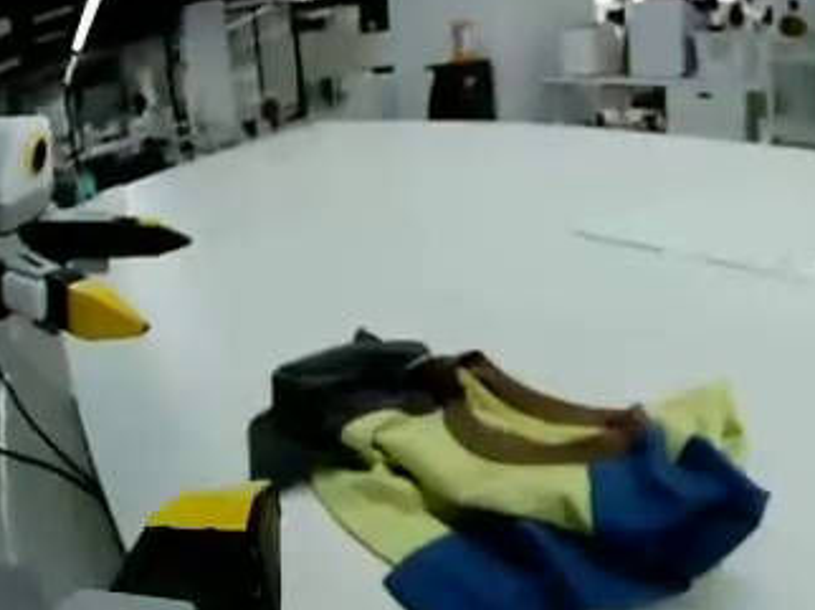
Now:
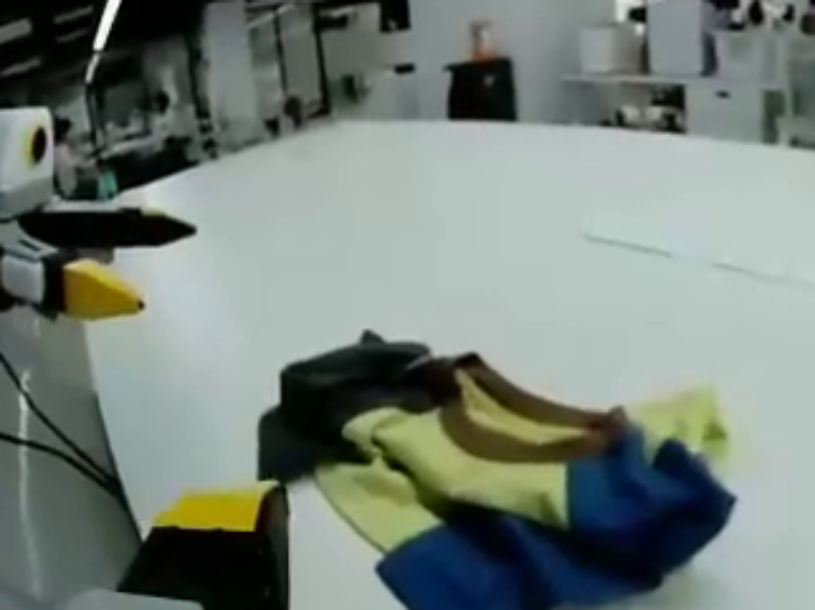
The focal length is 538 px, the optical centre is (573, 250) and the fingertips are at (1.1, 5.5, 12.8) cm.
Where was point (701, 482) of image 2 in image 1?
[731, 478]
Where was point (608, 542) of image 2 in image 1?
[634, 545]
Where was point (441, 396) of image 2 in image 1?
[443, 396]
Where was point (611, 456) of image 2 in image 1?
[633, 455]
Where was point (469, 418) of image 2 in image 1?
[475, 419]
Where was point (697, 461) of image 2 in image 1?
[724, 458]
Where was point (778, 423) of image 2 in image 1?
[788, 420]
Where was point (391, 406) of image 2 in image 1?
[391, 407]
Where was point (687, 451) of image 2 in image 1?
[713, 448]
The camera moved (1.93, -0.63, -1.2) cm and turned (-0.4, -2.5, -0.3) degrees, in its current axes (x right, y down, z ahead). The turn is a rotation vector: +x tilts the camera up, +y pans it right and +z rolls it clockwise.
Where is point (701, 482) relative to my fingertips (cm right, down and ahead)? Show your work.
Match in image 1: (731, 478)
Lens distortion: large, but it mostly cancels out here
Without the rotation = (731, 478) rotated by (0.4, 2.5, 0.3) degrees = (755, 478)
Shift in x = 755 − 701 = 54 px
Pixels from centre = 755 − 573 = 182 px
Depth = (focal length × move right − pixels from centre × move ahead) ÷ shift = (538 × 1.93 − 182 × (-1.2)) ÷ 54 = (1038.34 − (-218.4)) ÷ 54 = 1256.74 ÷ 54 = 23.3 cm
Right of the camera ≈ 6.1 cm
Down from the camera ≈ 11.0 cm
From the fingertips = (right, down, depth) − fingertips = (6.1, 11.0, 23.3) − (1.1, 5.5, 12.8) = (5.0, 5.5, 10.5) cm
Between the fingers? no
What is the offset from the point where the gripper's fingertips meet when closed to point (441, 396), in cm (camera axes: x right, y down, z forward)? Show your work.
Match in image 1: (443, 396)
Lens distortion: small
Without the rotation = (443, 396) rotated by (0.4, 2.5, 0.3) degrees = (467, 390)
Shift in x = 467 − 441 = 26 px
Pixels from centre = 467 − 573 = -106 px
Depth = (focal length × move right − pixels from centre × move ahead) ÷ shift = (538 × 1.93 − (-106) × (-1.2)) ÷ 26 = (1038.34 − 127.2) ÷ 26 = 911.14 ÷ 26 = 35.0 cm
Right of the camera ≈ -9.0 cm
Down from the camera ≈ 10.0 cm
From the fingertips = (right, down, depth) − fingertips = (-9.0, 10.0, 35.0) − (1.1, 5.5, 12.8) = (-10.1, 4.5, 22.2) cm
Between the fingers? no
